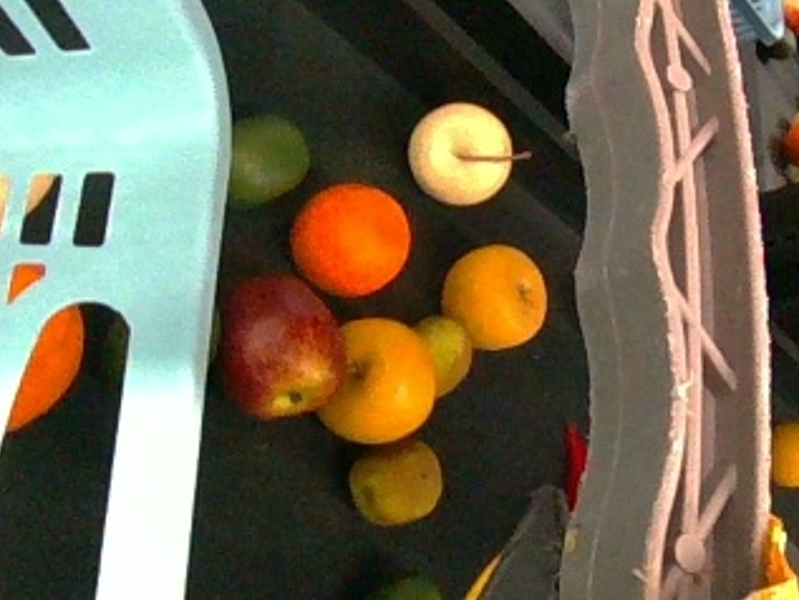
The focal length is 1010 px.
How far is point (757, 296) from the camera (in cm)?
8.7
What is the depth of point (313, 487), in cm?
64.4
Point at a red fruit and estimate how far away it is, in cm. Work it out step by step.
Pixel: (283, 351)
Endpoints: (283, 276), (283, 417)
Size in the image = 417 - 276 = 141 px
Actual size: about 8.6 cm
Distance = focal length * actual size / size in the image = 1010 * 8.6 / 141 = 61.6 cm
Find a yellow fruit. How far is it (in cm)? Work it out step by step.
Pixel: (495, 293)
Endpoints: (494, 245), (494, 349)
Size in the image = 349 - 245 = 104 px
Actual size: about 8.3 cm
Distance = focal length * actual size / size in the image = 1010 * 8.3 / 104 = 80.6 cm
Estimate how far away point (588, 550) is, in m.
0.076
